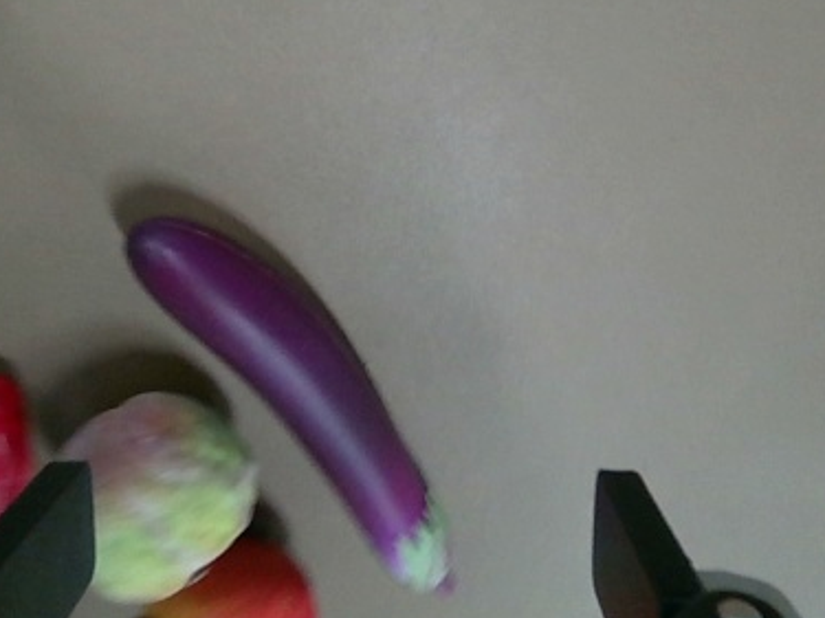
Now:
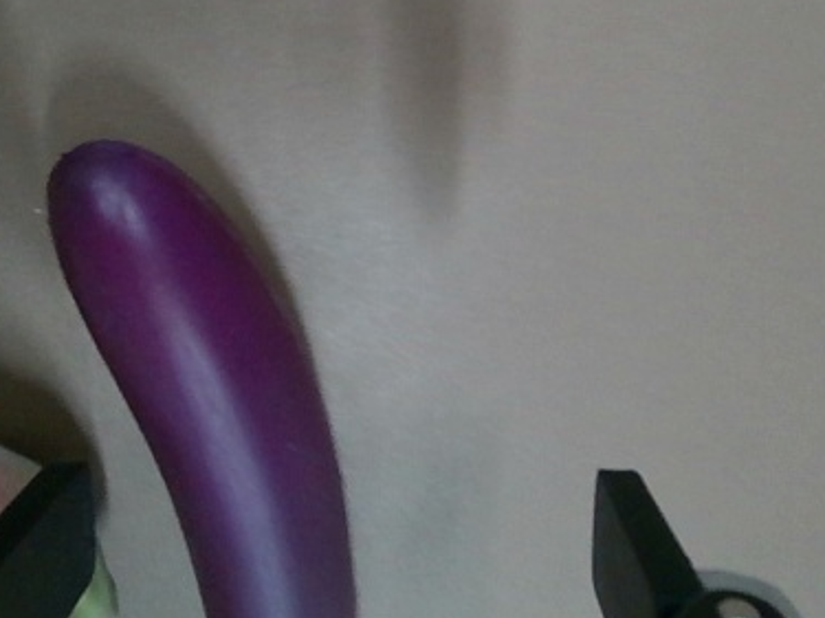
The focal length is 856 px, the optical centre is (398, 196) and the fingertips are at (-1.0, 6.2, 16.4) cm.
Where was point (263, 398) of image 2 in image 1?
[303, 348]
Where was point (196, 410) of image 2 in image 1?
[260, 358]
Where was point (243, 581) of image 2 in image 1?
[327, 446]
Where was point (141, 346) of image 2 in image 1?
[212, 326]
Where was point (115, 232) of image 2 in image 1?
[166, 269]
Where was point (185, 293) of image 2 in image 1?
[223, 293]
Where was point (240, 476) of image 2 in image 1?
[303, 391]
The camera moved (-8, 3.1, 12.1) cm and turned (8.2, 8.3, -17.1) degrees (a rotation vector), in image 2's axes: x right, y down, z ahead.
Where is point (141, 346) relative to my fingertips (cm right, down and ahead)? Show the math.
In image 1: (212, 326)
Lens distortion: small
With the camera's turn undone = (212, 326) rotated by (-8.2, -8.3, 17.1) degrees = (19, 377)
Disparity in x = 19 - 141 = -122 px
Pixels from centre = 19 - 398 = -379 px
Depth = (focal length · move right - pixels from centre · move ahead) / disparity = (856 · (-8) - (-379) · 12.1) / (-122) = (-6848 - (-4585.9)) / (-122) = -2262.1 / (-122) = 18.5 cm
Right of the camera = (x - centre x) · depth / focal length = (141 - 398) · 18.5 / 856 = -5.6 cm
Down from the camera = (y - centre y) · depth / focal length = (346 - 196) · 18.5 / 856 = 3.2 cm
From the fingertips = (right, down, depth) - fingertips = (-5.6, 3.2, 18.5) - (-1.0, 6.2, 16.4) = (-4.6, -3.0, 2.1) cm
Would closing now pinch that exact spot? no
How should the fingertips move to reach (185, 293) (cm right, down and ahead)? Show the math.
In image 1: (223, 293)
Lens distortion: small
With the camera's turn undone = (223, 293) rotated by (-8.2, -8.3, 17.1) degrees = (43, 346)
Disparity in x = 43 - 185 = -142 px
Pixels from centre = 43 - 398 = -355 px
Depth = (focal length · move right - pixels from centre · move ahead) / disparity = (856 · (-8) - (-355) · 12.1) / (-142) = (-6848 - (-4295.5)) / (-142) = -2552.5 / (-142) = 18.0 cm
Right of the camera = (x - centre x) · depth / focal length = (185 - 398) · 18.0 / 856 = -4.5 cm
Down from the camera = (y - centre y) · depth / focal length = (293 - 196) · 18.0 / 856 = 2.0 cm
From the fingertips = (right, down, depth) - fingertips = (-4.5, 2.0, 18.0) - (-1.0, 6.2, 16.4) = (-3.5, -4.2, 1.6) cm
Would closing now pinch that exact spot? no
